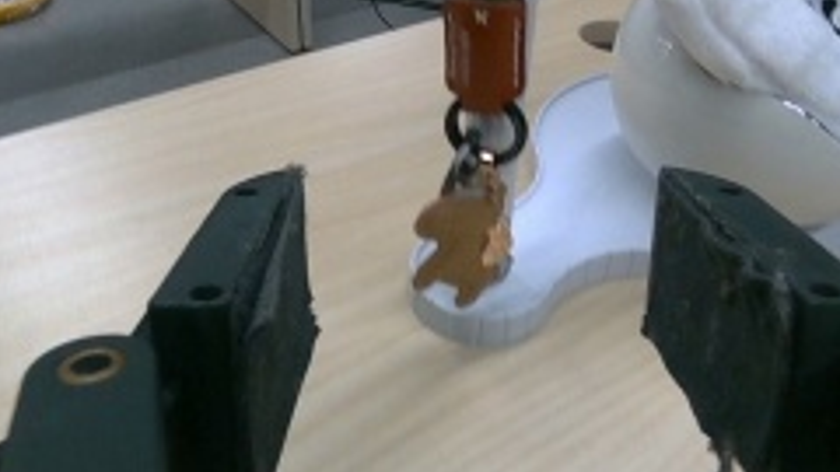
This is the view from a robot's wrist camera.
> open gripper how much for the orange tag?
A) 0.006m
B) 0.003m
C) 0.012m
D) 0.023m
D)
